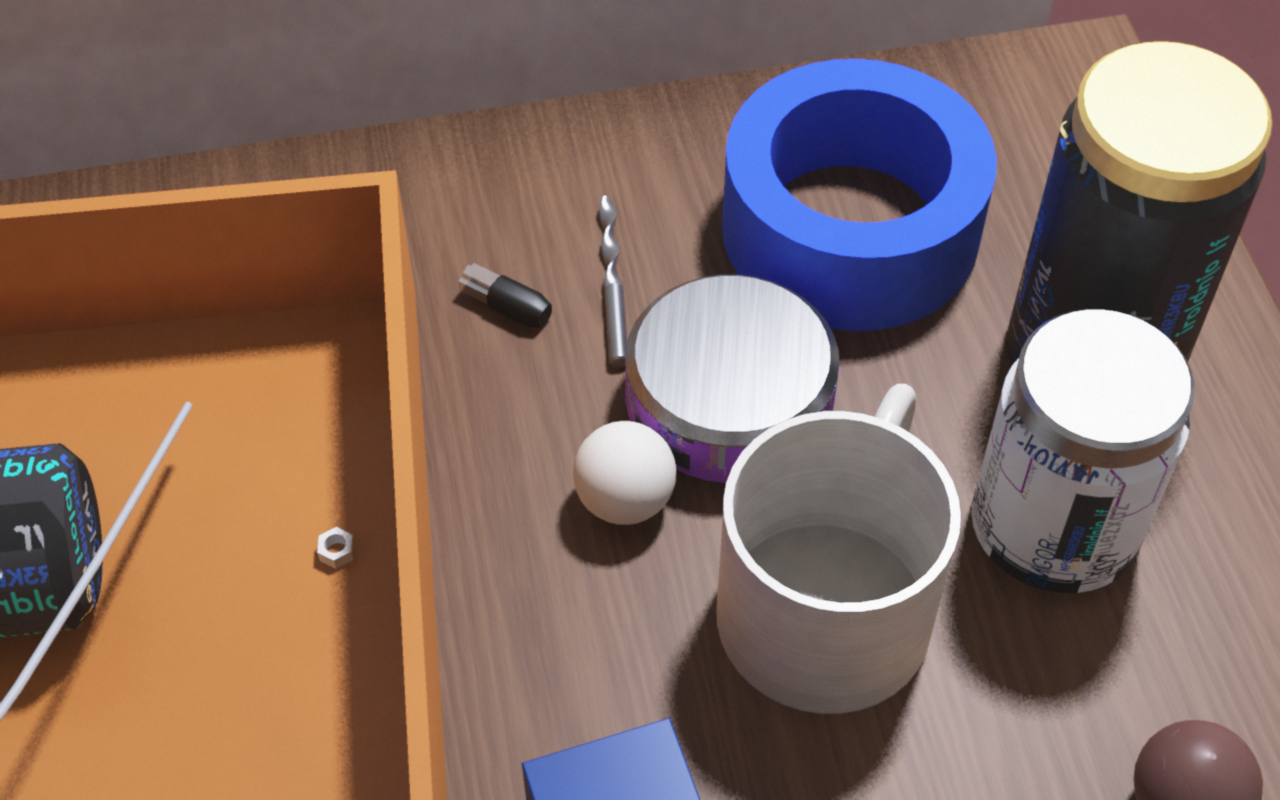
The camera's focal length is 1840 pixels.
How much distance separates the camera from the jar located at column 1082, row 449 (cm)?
62.7 centimetres
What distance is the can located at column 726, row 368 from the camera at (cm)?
72.2 centimetres
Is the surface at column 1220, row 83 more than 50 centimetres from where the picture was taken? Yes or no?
yes
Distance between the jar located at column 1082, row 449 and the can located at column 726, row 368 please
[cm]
15.4 centimetres
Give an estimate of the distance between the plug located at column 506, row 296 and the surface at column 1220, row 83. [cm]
29.5 centimetres
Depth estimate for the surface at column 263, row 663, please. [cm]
68.3 centimetres
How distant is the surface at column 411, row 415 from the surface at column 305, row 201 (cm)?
11.4 centimetres
